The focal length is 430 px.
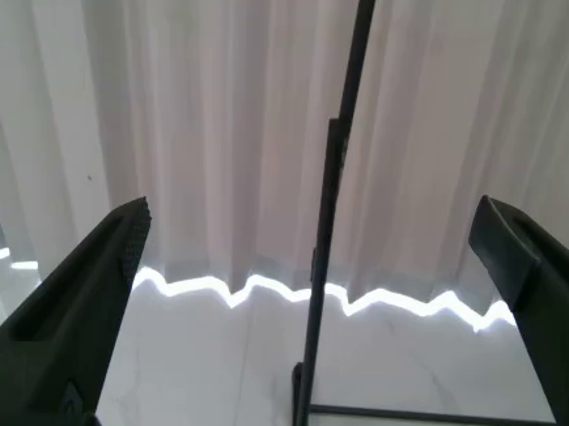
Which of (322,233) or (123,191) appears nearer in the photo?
(322,233)

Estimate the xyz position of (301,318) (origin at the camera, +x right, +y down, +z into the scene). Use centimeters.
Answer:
(5.3, 32.0, 128.6)

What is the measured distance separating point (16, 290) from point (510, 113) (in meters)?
1.504

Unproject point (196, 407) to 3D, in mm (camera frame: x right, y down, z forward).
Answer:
(-208, 464, 1000)

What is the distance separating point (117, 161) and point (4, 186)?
0.369m

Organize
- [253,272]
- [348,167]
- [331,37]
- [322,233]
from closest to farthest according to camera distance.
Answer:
1. [322,233]
2. [331,37]
3. [348,167]
4. [253,272]

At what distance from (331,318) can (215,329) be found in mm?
354

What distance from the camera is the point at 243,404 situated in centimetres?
101.8

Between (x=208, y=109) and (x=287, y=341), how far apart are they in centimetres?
67.8

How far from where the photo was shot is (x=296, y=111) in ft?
3.700

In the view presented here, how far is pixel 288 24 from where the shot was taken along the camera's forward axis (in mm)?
1028

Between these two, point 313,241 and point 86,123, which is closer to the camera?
point 86,123

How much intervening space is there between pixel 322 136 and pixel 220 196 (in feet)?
1.109

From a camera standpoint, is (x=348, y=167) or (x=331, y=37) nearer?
(x=331, y=37)

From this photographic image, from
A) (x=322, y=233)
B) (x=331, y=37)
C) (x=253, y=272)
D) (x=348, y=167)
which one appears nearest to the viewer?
(x=322, y=233)

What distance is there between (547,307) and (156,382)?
104.6cm

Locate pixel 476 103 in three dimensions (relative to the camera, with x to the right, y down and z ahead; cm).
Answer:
(49.5, -28.1, 110.6)

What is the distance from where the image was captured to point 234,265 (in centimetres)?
132.2

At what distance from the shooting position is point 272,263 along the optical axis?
4.444ft

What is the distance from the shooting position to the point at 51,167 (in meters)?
1.189

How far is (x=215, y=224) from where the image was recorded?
128.0 cm

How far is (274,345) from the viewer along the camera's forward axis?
46.84 inches

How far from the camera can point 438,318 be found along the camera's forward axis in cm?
133.7
